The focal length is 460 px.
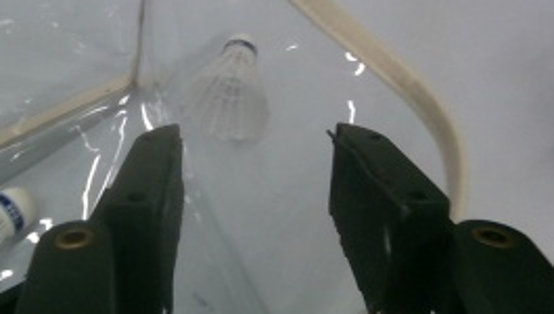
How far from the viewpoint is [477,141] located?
42.9cm

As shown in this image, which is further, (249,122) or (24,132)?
(249,122)

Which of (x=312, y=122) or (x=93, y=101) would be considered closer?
(x=93, y=101)

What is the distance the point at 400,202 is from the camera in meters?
0.078

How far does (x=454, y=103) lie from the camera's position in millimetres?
431

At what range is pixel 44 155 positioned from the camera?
10.94 inches

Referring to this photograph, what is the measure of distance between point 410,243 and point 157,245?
41 millimetres

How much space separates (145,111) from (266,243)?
4.99 inches

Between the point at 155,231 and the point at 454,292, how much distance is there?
1.85 inches

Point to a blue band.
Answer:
(9, 212)

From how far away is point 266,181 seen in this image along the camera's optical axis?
0.337 meters

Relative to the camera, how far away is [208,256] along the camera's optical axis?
305mm

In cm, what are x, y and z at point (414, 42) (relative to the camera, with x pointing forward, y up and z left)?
(43.2, 10.5, -12.4)

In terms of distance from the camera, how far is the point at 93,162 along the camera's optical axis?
0.951 feet

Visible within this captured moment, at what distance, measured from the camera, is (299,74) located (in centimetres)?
37.4

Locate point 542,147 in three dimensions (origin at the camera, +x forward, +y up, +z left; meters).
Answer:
(0.458, 0.010, -0.244)

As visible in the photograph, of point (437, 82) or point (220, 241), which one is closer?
point (220, 241)

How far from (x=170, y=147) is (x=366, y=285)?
4.7 cm
